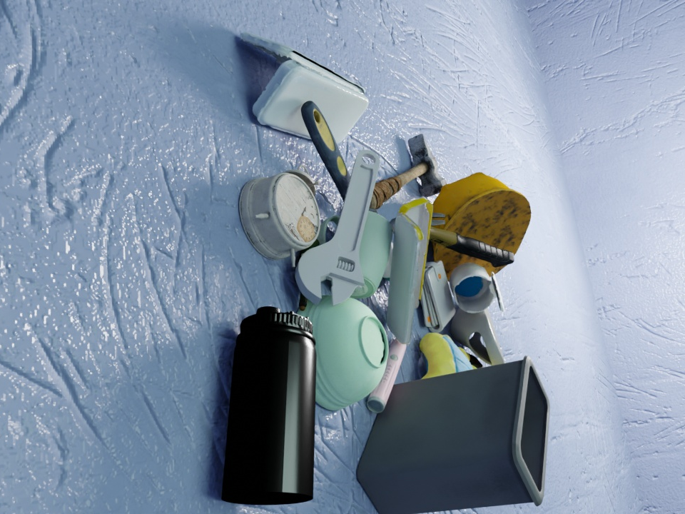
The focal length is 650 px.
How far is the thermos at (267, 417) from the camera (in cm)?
66.7
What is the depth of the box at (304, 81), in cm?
92.2
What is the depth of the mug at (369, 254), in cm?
90.7
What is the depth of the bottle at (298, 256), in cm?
83.6
